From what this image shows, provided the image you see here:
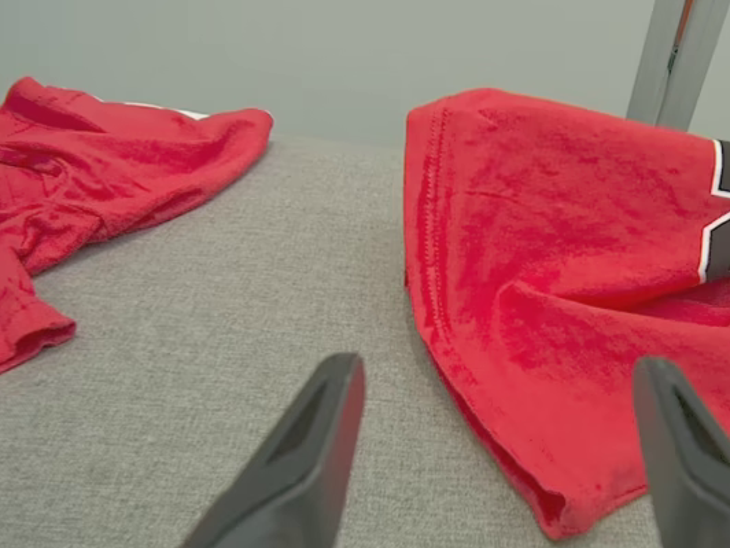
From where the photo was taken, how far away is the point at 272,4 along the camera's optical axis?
0.756 meters

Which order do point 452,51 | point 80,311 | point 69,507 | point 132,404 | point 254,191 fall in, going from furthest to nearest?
point 452,51, point 254,191, point 80,311, point 132,404, point 69,507

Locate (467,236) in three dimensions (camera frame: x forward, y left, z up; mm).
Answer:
(290, -45, 16)

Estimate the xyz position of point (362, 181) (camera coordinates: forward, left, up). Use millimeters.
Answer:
(424, -1, 56)

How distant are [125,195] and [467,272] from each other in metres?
0.186

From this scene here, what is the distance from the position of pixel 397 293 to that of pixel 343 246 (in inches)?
1.91

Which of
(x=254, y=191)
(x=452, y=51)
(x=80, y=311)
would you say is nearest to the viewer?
(x=80, y=311)

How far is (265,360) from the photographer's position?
270 millimetres

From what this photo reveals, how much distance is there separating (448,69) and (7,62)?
491 millimetres

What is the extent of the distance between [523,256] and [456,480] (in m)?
0.118

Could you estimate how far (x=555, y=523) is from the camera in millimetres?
201

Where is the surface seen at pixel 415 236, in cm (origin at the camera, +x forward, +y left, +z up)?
(28.3, -2.2, 1.5)

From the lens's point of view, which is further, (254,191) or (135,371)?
(254,191)

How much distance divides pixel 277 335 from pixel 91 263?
0.345ft

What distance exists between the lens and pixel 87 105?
40.8 cm

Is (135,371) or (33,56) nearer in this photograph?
(135,371)

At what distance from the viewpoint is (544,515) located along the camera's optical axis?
20.4 cm

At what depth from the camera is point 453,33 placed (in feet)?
2.426

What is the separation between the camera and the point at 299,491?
79 mm

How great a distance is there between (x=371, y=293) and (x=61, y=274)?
0.138 meters

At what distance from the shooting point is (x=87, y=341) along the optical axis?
0.920ft

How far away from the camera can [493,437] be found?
22.3 cm
